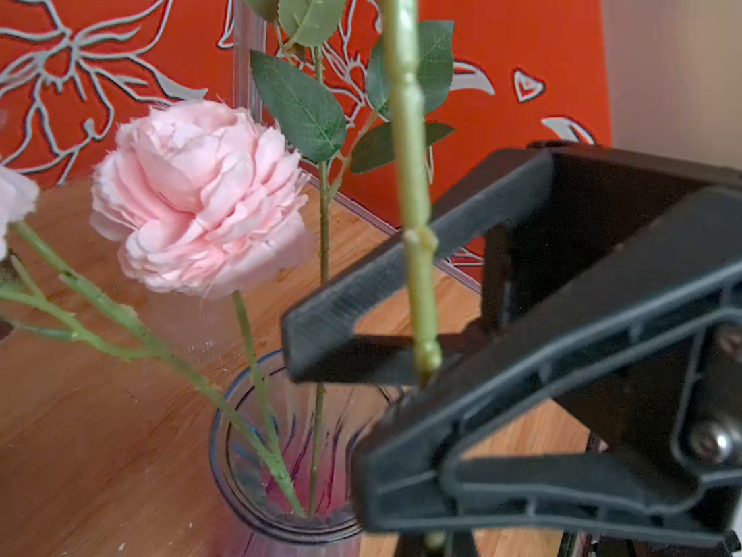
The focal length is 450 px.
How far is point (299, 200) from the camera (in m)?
0.181
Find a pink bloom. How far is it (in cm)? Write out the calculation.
Position in the image: (198, 184)
Edges: (189, 102), (209, 296)
Size in the image = √((209 − 189)² + (296 − 102)²) = 195 px
Physical size ≈ 6.7 cm
Depth = focal length × physical size ÷ size in the image = 450 × 6.7 ÷ 195 = 15.5 cm
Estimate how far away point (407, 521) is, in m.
0.075
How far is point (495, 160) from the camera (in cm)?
12.2
